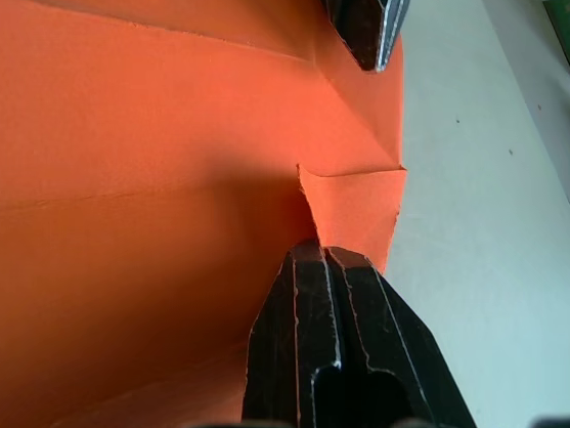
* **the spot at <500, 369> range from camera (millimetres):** 146
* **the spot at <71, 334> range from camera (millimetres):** 71
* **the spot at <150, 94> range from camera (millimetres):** 92
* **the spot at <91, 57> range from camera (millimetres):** 86
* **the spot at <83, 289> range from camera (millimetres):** 74
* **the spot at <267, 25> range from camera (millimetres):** 121
